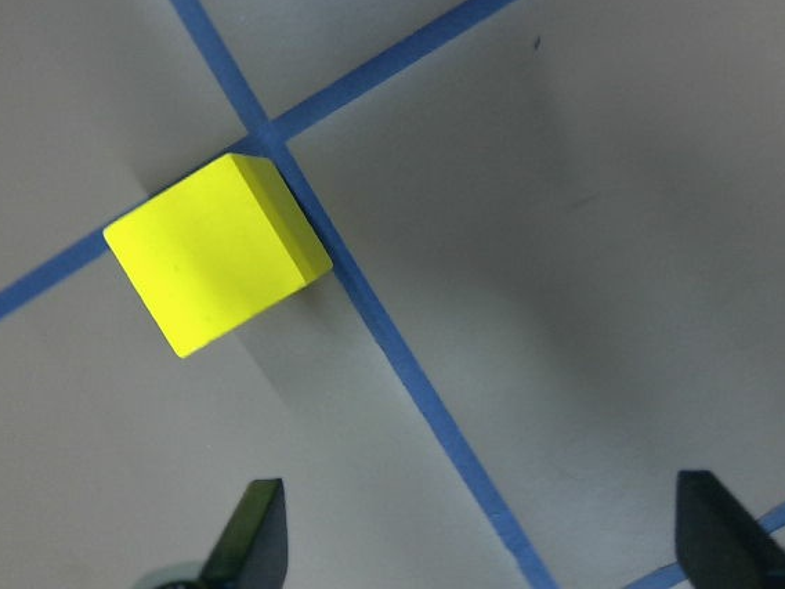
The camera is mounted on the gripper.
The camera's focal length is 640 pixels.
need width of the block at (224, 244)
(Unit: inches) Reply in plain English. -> Measured across, the block at (224, 244) comes to 2.5 inches.
